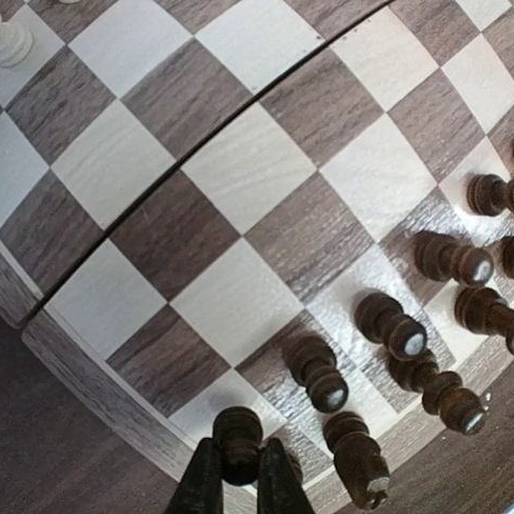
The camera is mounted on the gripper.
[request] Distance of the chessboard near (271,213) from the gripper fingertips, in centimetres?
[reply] 7.1
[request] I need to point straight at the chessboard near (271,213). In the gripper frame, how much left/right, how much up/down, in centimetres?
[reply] right 0.9 and up 5.8
